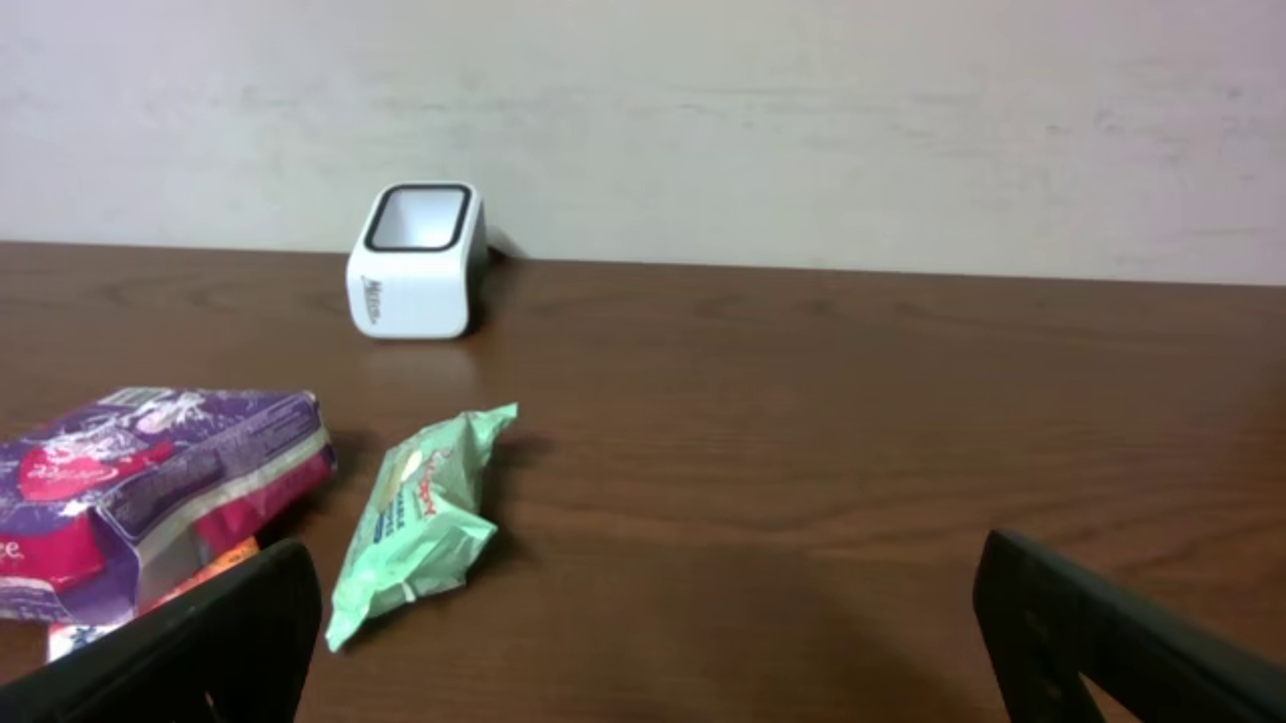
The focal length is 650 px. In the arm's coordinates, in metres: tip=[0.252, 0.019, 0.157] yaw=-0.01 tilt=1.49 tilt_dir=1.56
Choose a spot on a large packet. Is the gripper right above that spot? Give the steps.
Large packet: pixel (151, 483)
Spot straight below the gripper: below the image
Offset right in the image ≈ -0.191 m
Offset up in the image ≈ 0.130 m
Image right, in the arm's axes = (cos(yaw), sin(yaw)) = (cos(-0.01), sin(-0.01)) = (1.000, -0.010)
Image up, in the arm's axes = (-sin(yaw), cos(yaw)) = (0.010, 1.000)
Move = offset right · image right + offset up · image up = -0.191 · (1.000, -0.010) + 0.130 · (0.010, 1.000) = (-0.190, 0.132) m
Goal = tip + move = (0.252, 0.019) + (-0.190, 0.132) = (0.062, 0.151) m
Length of the move = √((-0.190)² + 0.132²) = 0.231 m
Lined up (within 0.02 m)? 0.231 ≥ 0.02, so no
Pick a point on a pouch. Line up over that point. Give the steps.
Pouch: pixel (426, 521)
Spot straight below the gripper: below the image
Offset right in the image ≈ -0.088 m
Offset up in the image ≈ 0.133 m
Image right, in the arm's axes = (cos(yaw), sin(yaw)) = (cos(-0.01), sin(-0.01)) = (1.000, -0.010)
Image up, in the arm's axes = (-sin(yaw), cos(yaw)) = (0.010, 1.000)
Move = offset right · image right + offset up · image up = -0.088 · (1.000, -0.010) + 0.133 · (0.010, 1.000) = (-0.087, 0.134) m
Goal = tip + move = (0.252, 0.019) + (-0.087, 0.134) = (0.165, 0.153) m
Length of the move = √((-0.087)² + 0.134²) = 0.160 m
Lined up before the move (within 0.02 m)? 0.160 ≥ 0.02, so no
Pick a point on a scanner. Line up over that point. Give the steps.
Scanner: pixel (416, 264)
Spot straight below the gripper: below the image
Offset right in the image ≈ -0.157 m
Offset up in the image ≈ 0.363 m
Image right, in the arm's axes = (cos(yaw), sin(yaw)) = (cos(-0.01), sin(-0.01)) = (1.000, -0.010)
Image up, in the arm's axes = (-sin(yaw), cos(yaw)) = (0.010, 1.000)
Move = offset right · image right + offset up · image up = -0.157 · (1.000, -0.010) + 0.363 · (0.010, 1.000) = (-0.153, 0.365) m
Goal = tip + move = (0.252, 0.019) + (-0.153, 0.365) = (0.099, 0.384) m
Length of the move = √((-0.153)² + 0.365²) = 0.396 m
Lined up before the move (within 0.02 m)? 0.396 ≥ 0.02, so no
